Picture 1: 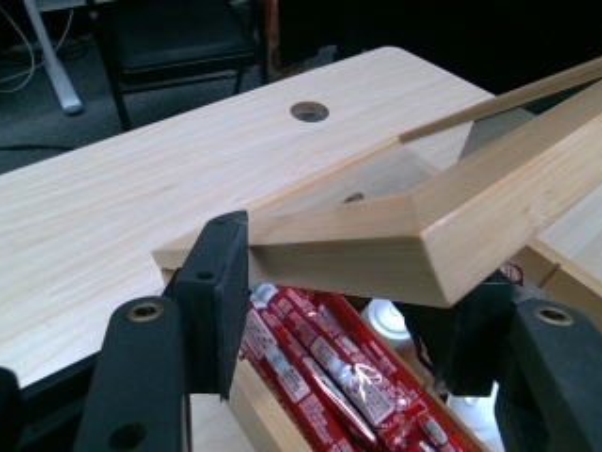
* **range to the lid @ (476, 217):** 71mm
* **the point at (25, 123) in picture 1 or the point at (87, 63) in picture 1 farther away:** The point at (87, 63) in picture 1
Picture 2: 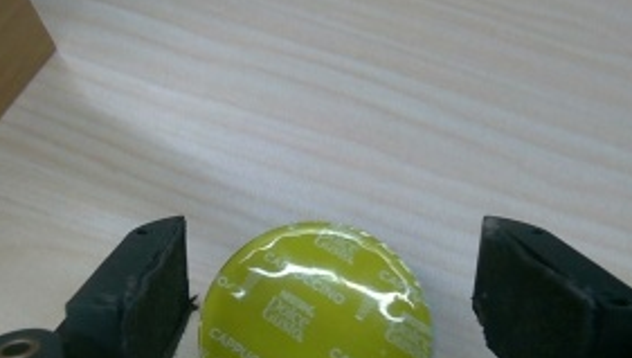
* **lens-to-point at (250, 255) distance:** 111mm
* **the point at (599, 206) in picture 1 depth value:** 435mm
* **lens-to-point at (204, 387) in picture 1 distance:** 78mm
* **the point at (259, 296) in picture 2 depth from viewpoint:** 100mm
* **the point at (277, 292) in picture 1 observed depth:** 257mm
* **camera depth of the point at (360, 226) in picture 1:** 83mm
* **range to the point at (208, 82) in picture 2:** 186mm
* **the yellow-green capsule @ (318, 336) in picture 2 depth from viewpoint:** 104mm
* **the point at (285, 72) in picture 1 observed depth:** 1740mm
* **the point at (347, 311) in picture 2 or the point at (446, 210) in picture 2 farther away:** The point at (446, 210) in picture 2
